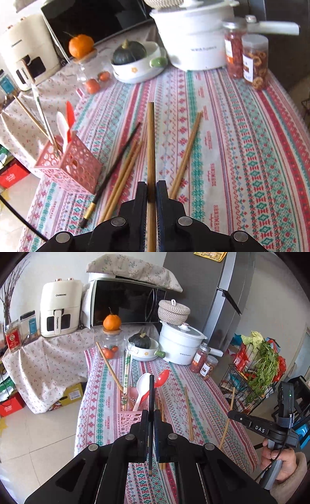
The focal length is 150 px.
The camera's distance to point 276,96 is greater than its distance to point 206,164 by 4.8 cm.
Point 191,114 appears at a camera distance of 37.1 cm.
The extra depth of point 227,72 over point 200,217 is 21.3 cm.
